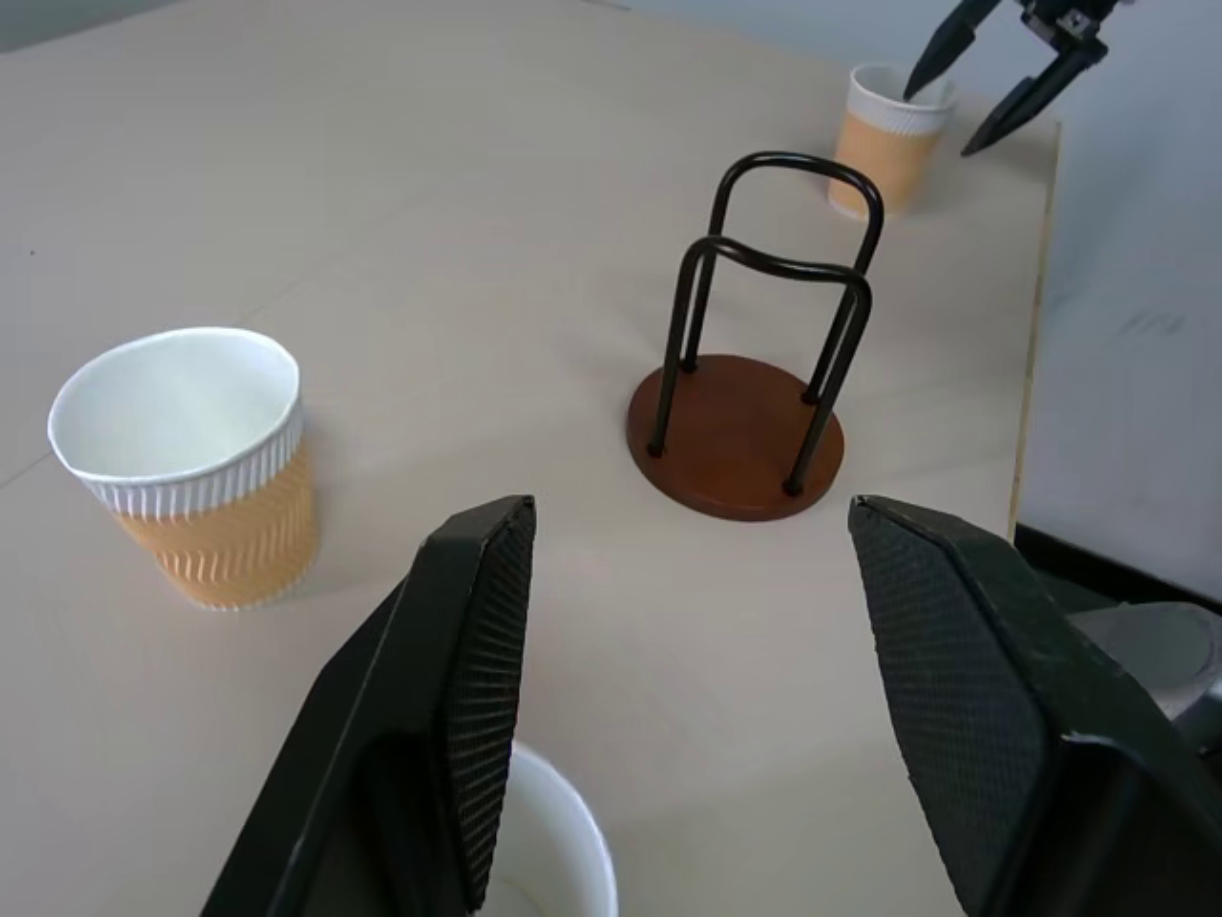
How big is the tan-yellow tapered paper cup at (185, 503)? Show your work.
Physical span: about 10.1 cm
Opposite edges: (165, 333), (198, 603)
Span in pixels = sqrt((198 - 165)^2 + (603 - 333)^2) = 272 px
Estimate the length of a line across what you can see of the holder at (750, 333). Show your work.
Physical span: about 7.1 cm
Opposite edges: (673, 318), (854, 354)
Span in pixels = sqrt((854 - 673)^2 + (354 - 318)^2) = 185 px
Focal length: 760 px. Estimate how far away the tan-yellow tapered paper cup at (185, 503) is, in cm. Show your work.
Distance = focal length * physical span / span in pixels = 760 * 10.1 / 272 = 28.2 cm
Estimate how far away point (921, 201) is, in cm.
53.3
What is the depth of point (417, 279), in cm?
44.1
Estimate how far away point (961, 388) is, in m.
0.405
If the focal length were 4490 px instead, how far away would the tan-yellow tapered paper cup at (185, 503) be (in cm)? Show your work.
Distance = focal length * physical span / span in pixels = 4490 * 10.1 / 272 = 166.7 cm
